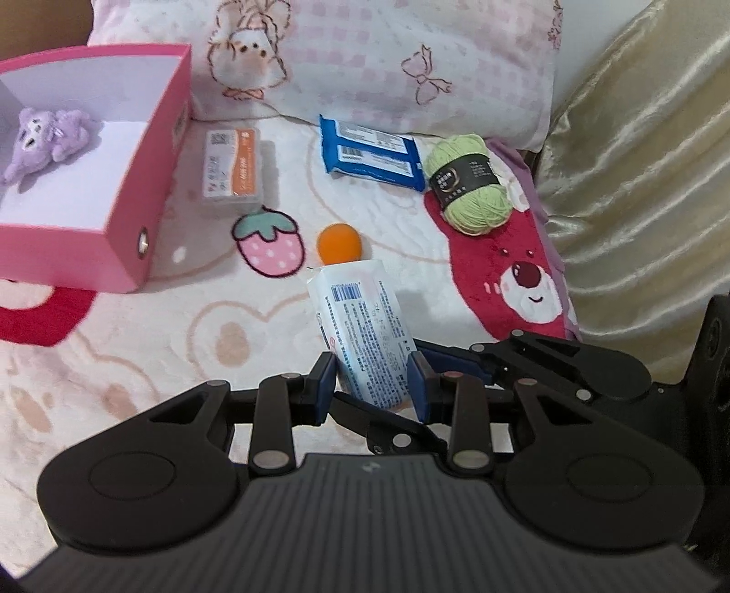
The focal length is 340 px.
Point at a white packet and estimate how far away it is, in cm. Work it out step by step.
Pixel: (360, 329)
Edge pixels: (329, 348), (405, 320)
Size in pixels = sqrt((405 - 329)**2 + (348 - 320)**2) = 81 px
True size ~ 4.2 cm
Depth = focal length * true size / size in pixels = 340 * 4.2 / 81 = 17.6 cm
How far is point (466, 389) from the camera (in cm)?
9.2
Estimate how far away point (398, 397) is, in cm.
15.8
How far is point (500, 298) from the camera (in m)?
0.364
